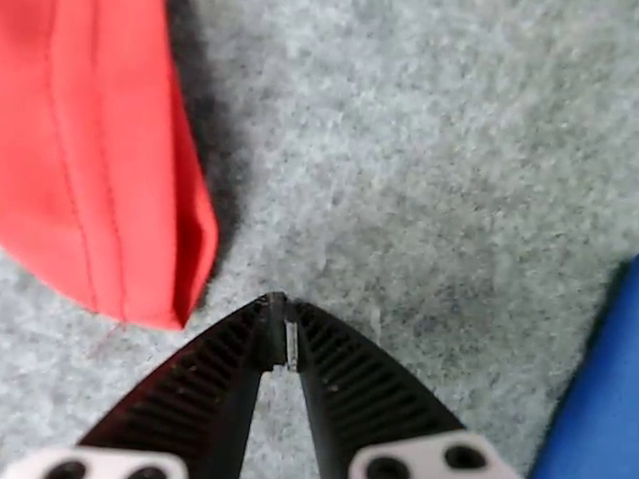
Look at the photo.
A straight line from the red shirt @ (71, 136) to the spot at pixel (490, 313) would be 10.1 cm long.
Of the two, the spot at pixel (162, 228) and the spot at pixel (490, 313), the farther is the spot at pixel (490, 313).
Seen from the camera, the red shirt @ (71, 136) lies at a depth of 7.8 cm.
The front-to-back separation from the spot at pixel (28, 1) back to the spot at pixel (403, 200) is 3.5 cm.
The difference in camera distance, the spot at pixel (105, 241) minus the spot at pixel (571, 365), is -3.9 cm.
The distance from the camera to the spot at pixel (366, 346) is 10.5 cm.
